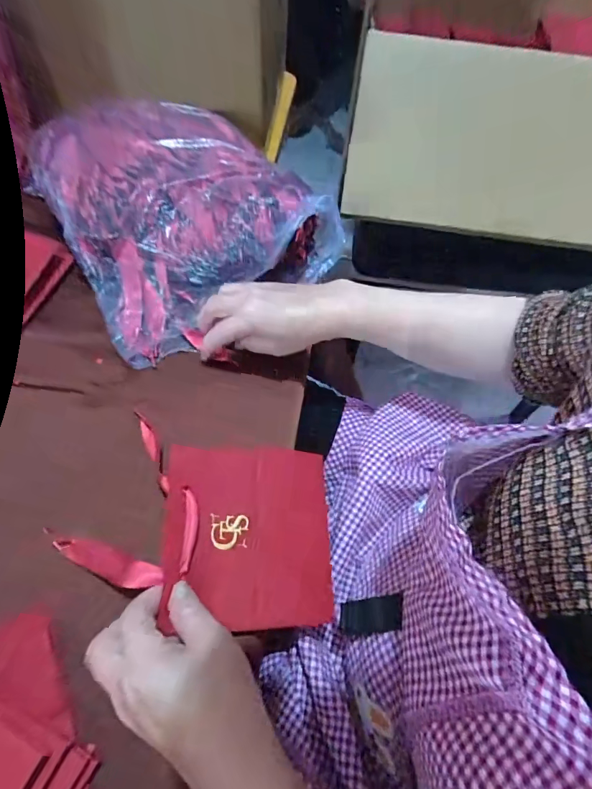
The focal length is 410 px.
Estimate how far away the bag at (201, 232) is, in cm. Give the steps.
Edges: (62, 116), (187, 351)
True size ~ 30.4 cm
Size in pixels = sqrt((187 - 62)**2 + (351 - 116)**2) = 266 px
Distance from the camera = focal length * true size / size in pixels = 410 * 30.4 / 266 = 46.9 cm
